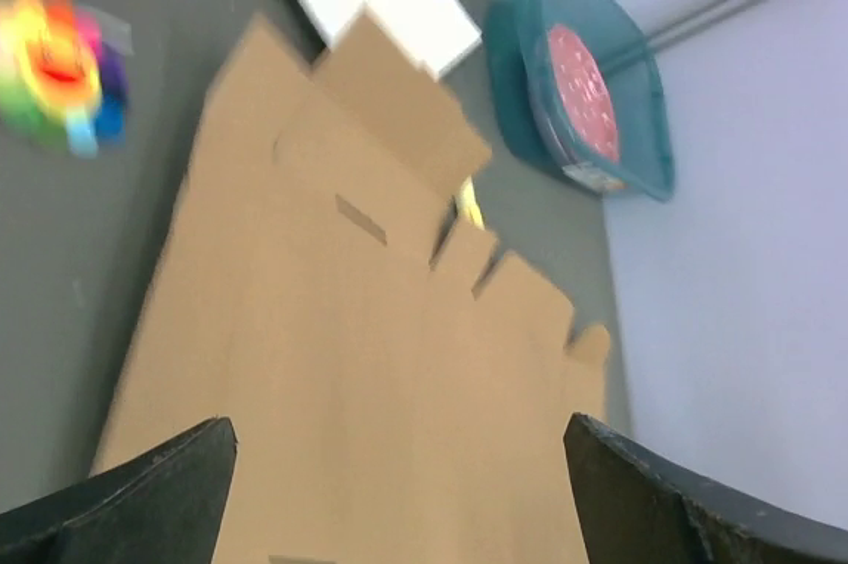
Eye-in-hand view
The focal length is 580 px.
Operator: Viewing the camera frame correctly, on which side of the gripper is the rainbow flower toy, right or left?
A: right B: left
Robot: B: left
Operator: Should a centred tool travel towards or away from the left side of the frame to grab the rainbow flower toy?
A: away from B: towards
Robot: B: towards
